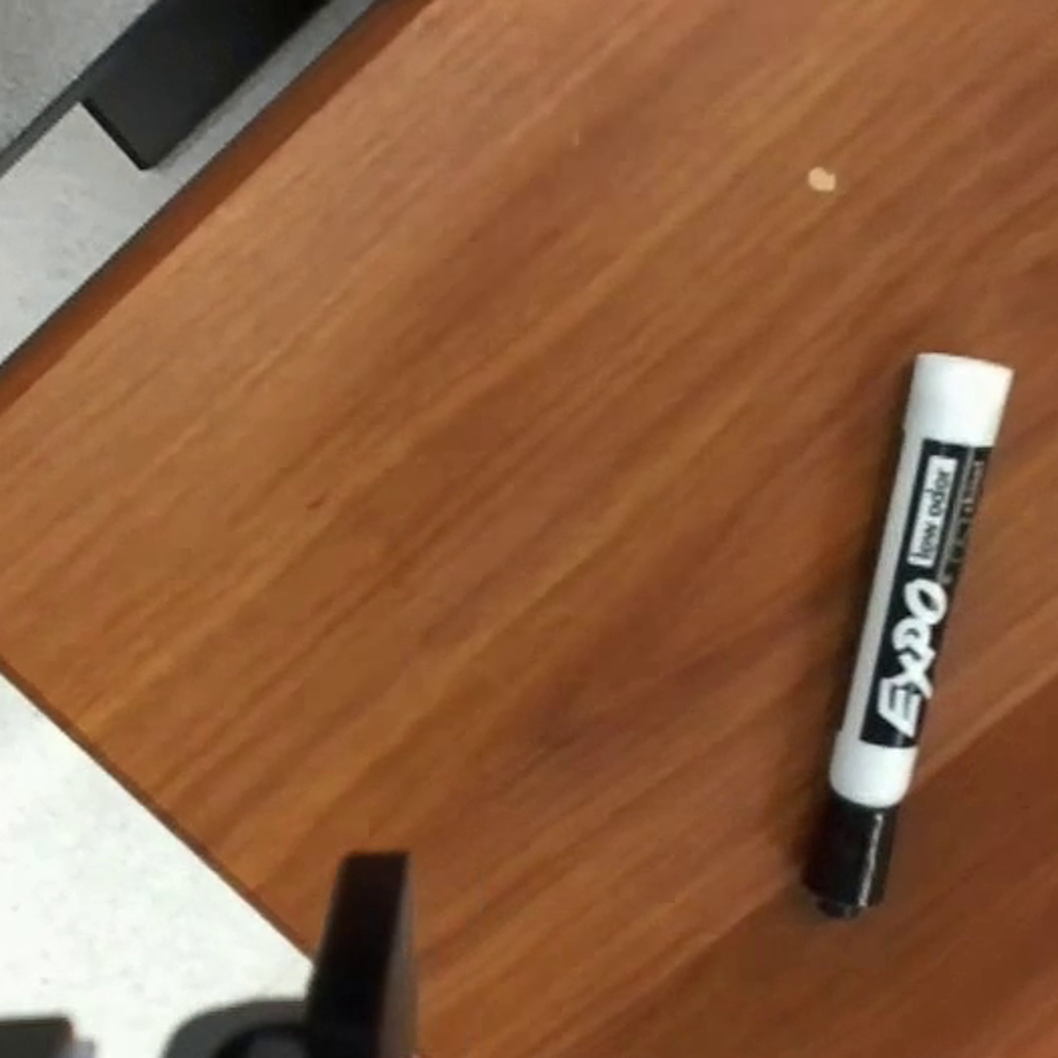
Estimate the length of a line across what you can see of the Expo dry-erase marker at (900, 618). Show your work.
Real size ≈ 12.4 cm
Endpoints: (826, 914), (966, 357)
Apparent size = √((966 − 826)² + (914 − 357)²) = 574 px
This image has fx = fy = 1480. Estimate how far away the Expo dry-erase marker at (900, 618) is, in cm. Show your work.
Depth = focal length × real size ÷ apparent size = 1480 × 12.4 ÷ 574 = 32.0 cm
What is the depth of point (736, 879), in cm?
34.1
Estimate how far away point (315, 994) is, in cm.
12.5
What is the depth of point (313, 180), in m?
0.283
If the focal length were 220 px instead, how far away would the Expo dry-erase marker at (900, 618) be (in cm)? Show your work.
Depth = focal length × real size ÷ apparent size = 220 × 12.4 ÷ 574 = 4.8 cm
